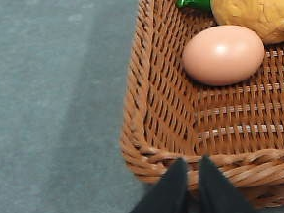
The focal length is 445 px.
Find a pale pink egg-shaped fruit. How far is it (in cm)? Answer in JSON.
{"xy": [224, 53], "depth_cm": 30.7}
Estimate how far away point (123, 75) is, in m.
0.37
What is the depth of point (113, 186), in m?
0.27
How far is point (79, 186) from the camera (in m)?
0.28
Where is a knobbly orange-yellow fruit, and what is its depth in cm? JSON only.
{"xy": [271, 3], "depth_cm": 33.2}
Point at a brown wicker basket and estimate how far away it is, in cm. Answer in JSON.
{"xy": [167, 112], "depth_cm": 27.1}
